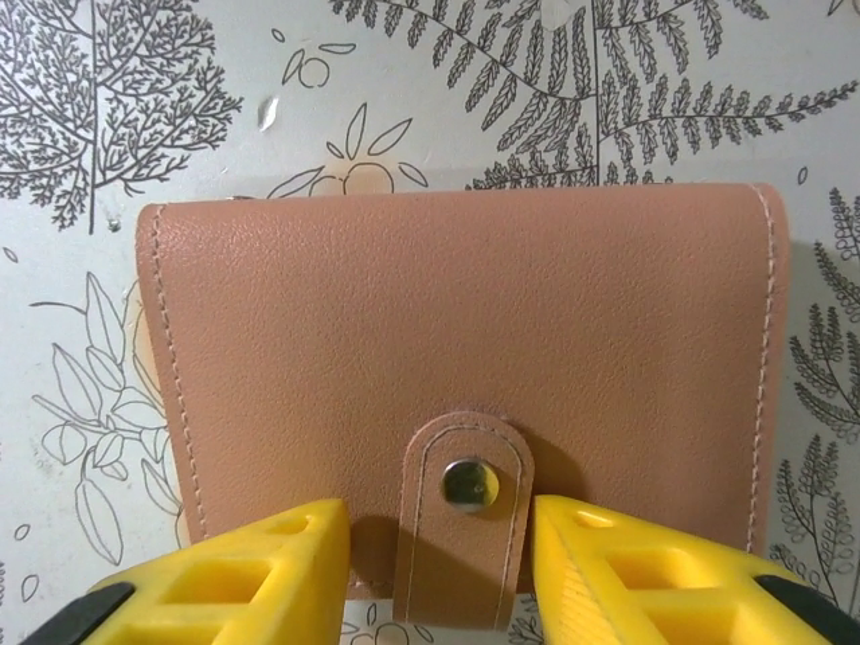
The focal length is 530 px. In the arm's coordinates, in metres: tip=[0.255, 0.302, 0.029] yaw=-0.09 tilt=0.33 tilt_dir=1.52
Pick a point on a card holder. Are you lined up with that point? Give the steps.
Card holder: at (457, 363)
Going straight down, the gripper lands at: (440, 522)
Gap right in the image ≈ 0.002 m
Gap up in the image ≈ 0.029 m
Image right, in the arm's axes = (cos(yaw), sin(yaw)) = (cos(-0.09), sin(-0.09)) = (0.996, -0.090)
Image up, in the arm's axes = (-sin(yaw), cos(yaw)) = (0.090, 0.996)
Move = gap right * image right + gap up * image up = 0.002 * (0.996, -0.090) + 0.029 * (0.090, 0.996) = (0.005, 0.029) m
Goal = tip + move = (0.255, 0.302) + (0.005, 0.029) = (0.260, 0.331) m
Length of the move = sqrt(0.005^2 + 0.029^2) = 0.029 m
Lined up (within 0.02 m)? 0.029 >= 0.02, so no
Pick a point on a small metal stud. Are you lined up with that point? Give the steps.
Small metal stud: at (466, 484)
Going straight down, the gripper lands at: (440, 522)
Gap right in the image ≈ 0.004 m
Gap up in the image ≈ 0.010 m
Image right, in the arm's axes = (cos(yaw), sin(yaw)) = (cos(-0.09), sin(-0.09)) = (0.996, -0.090)
Image up, in the arm's axes = (-sin(yaw), cos(yaw)) = (0.090, 0.996)
Move = gap right * image right + gap up * image up = 0.004 * (0.996, -0.090) + 0.010 * (0.090, 0.996) = (0.005, 0.010) m
Goal = tip + move = (0.255, 0.302) + (0.005, 0.010) = (0.260, 0.312) m
Length of the move = sqrt(0.005^2 + 0.010^2) = 0.011 m
Lined up (within 0.02 m)? 0.011 < 0.02, so yes
